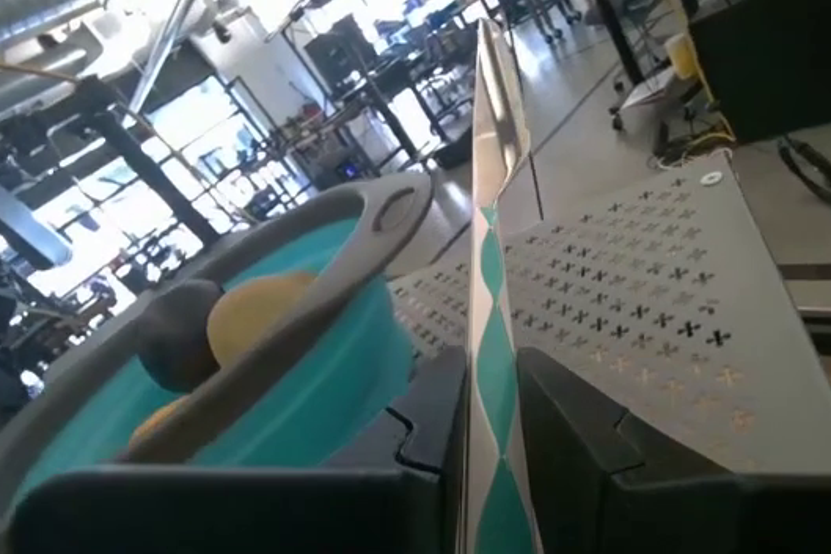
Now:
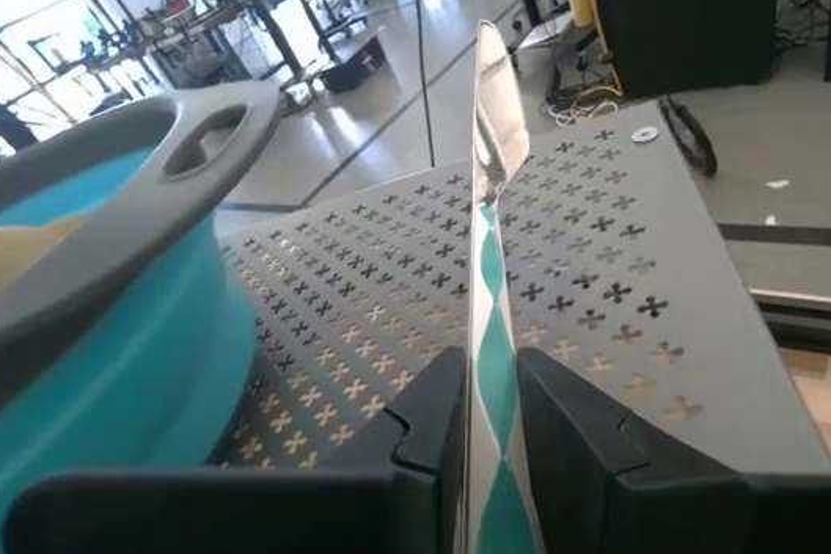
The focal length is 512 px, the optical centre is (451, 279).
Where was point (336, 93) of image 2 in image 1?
[448, 169]
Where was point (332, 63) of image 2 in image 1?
[443, 143]
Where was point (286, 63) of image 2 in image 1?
[403, 148]
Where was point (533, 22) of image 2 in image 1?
[634, 81]
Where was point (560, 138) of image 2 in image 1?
[642, 189]
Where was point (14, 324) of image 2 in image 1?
[312, 313]
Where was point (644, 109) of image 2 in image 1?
[712, 158]
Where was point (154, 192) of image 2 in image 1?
[371, 242]
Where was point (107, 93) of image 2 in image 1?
[256, 190]
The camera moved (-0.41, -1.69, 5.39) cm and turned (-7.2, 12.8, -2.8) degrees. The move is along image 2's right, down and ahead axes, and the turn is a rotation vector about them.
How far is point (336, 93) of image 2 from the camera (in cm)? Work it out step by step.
Match in image 1: (448, 169)
Lens distortion: small
Without the rotation = (448, 169) rotated by (7.2, -12.8, 2.8) degrees = (337, 92)
Parallax in x = 337 − 336 = 1 px, too small to triangulate
Depth by eye ≈ 397.3 cm
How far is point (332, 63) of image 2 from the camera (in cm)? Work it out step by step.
Match in image 1: (443, 143)
Lens distortion: small
Without the rotation = (443, 143) rotated by (7.2, -12.8, 2.8) degrees = (332, 63)
Parallax in x = 332 − 332 = 0 px, too small to triangulate
Depth by eye ≈ 391.4 cm
